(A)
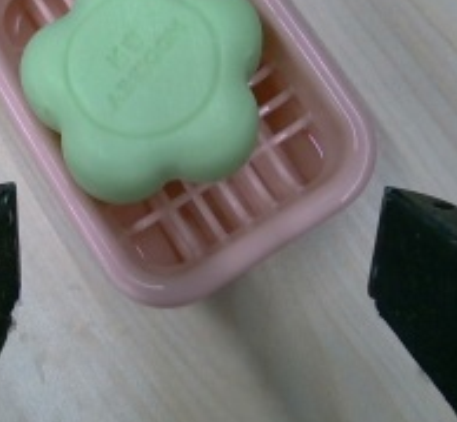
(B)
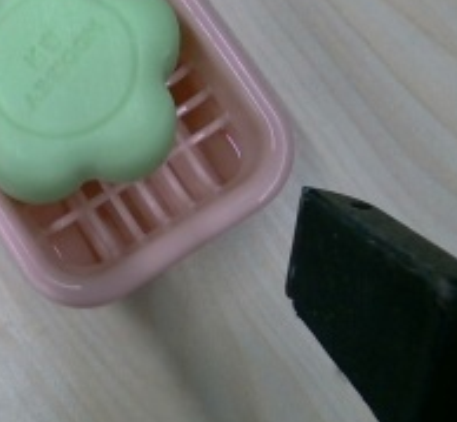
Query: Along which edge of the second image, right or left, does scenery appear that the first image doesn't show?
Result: right
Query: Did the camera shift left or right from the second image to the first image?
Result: left
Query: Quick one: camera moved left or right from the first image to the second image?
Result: right
